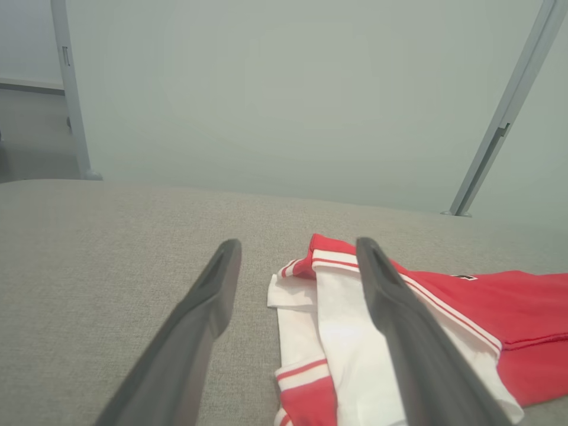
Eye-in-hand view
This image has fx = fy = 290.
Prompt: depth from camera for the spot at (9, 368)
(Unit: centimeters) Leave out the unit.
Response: 17.4

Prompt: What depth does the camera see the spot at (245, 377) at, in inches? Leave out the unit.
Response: 7.3

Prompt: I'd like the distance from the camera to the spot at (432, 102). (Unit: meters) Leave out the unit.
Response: 0.659

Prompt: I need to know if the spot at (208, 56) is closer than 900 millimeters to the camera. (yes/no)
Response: yes

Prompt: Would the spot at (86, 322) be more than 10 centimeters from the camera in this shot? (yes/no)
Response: yes

